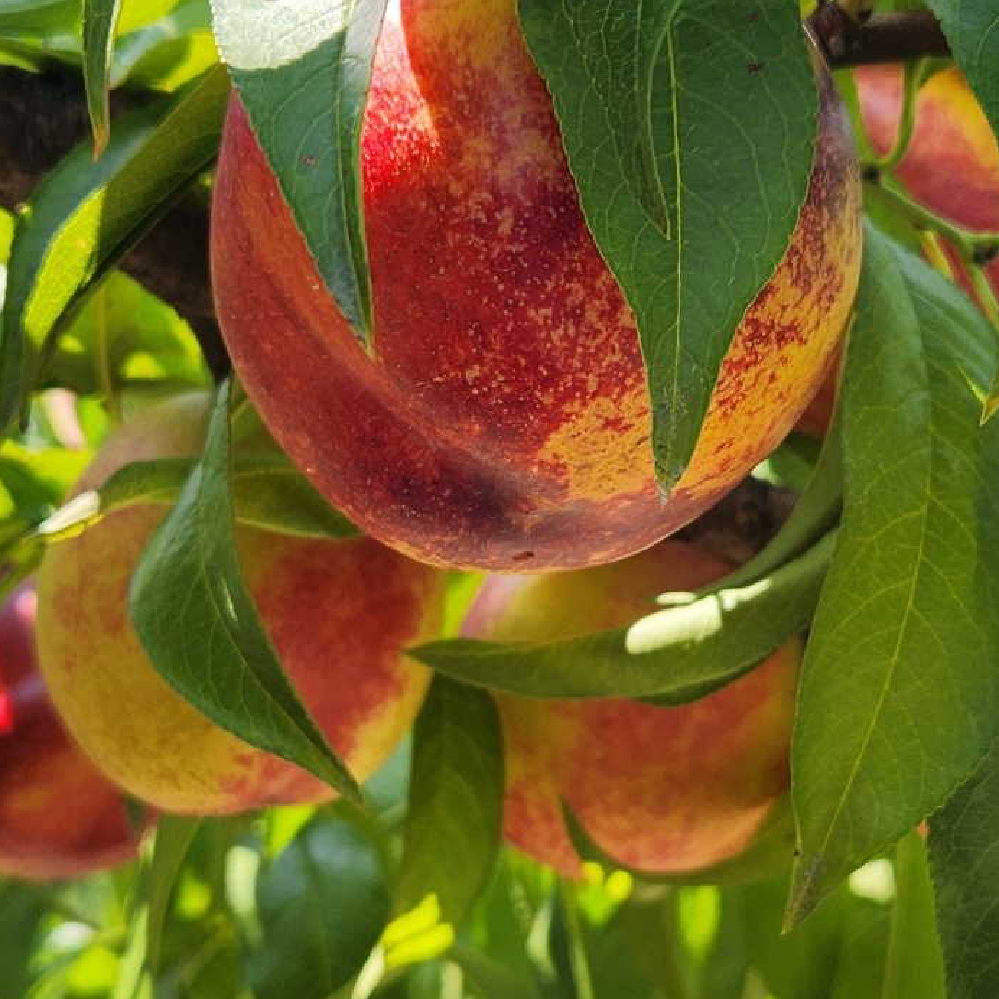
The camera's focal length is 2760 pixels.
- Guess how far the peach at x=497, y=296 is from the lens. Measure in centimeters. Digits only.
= 33.1
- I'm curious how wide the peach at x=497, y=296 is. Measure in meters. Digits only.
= 0.073
